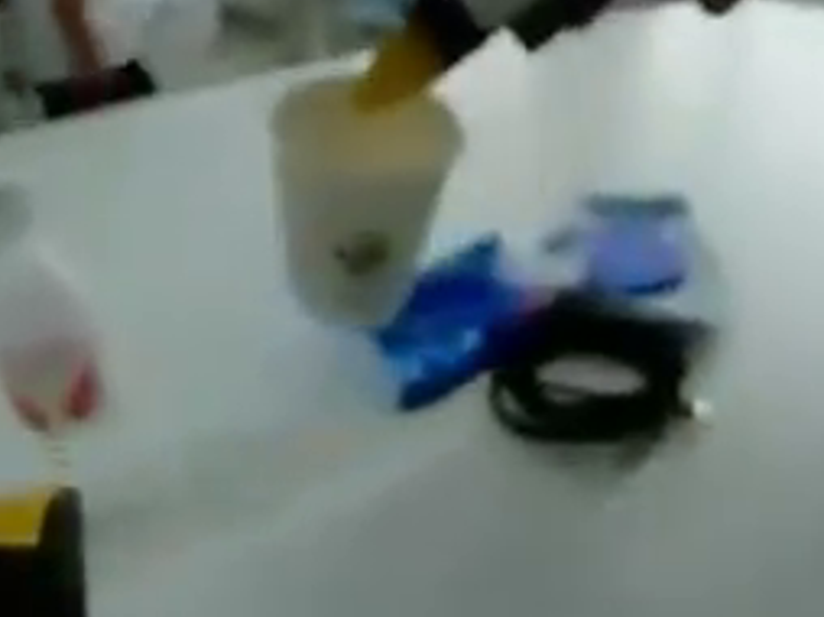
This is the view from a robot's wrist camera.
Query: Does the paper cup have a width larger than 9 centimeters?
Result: No
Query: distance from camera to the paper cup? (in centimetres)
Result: 23.4 centimeters
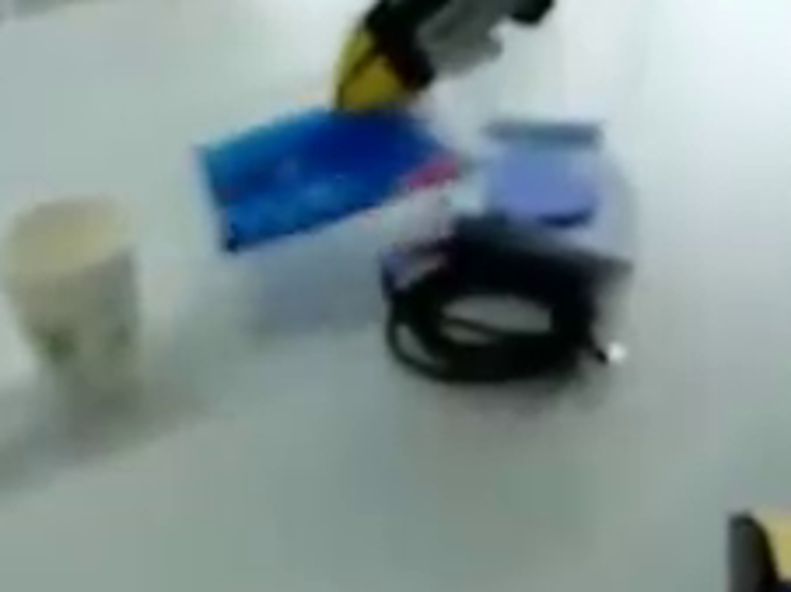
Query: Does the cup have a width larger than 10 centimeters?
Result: No
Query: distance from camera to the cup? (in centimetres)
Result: 32.8 centimeters
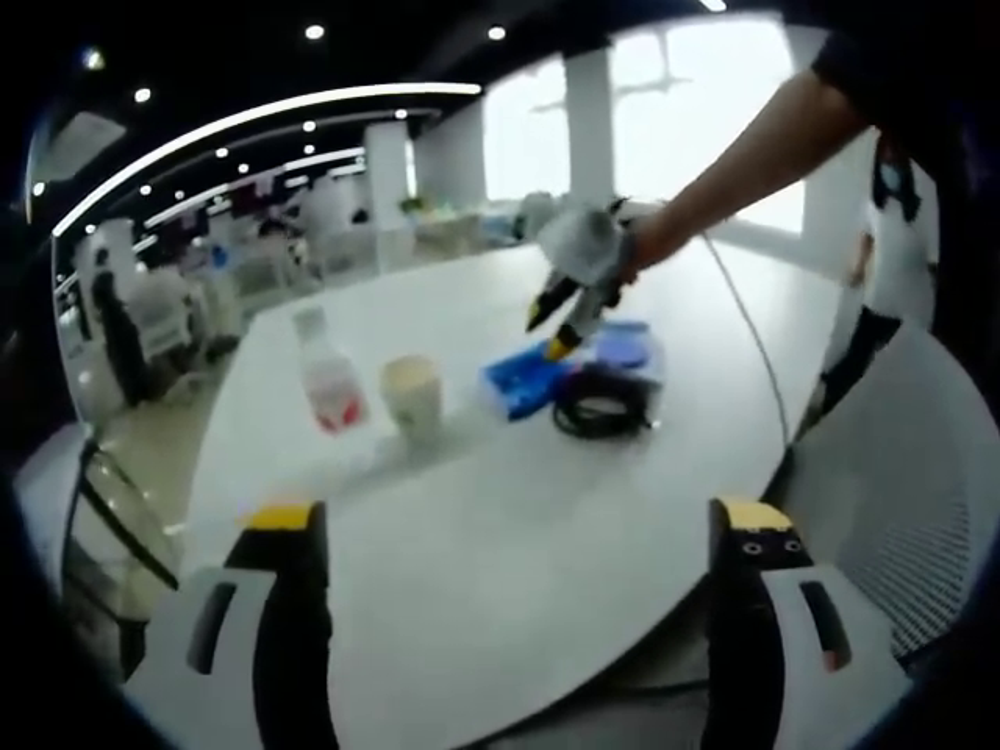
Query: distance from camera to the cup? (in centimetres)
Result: 32.3 centimeters
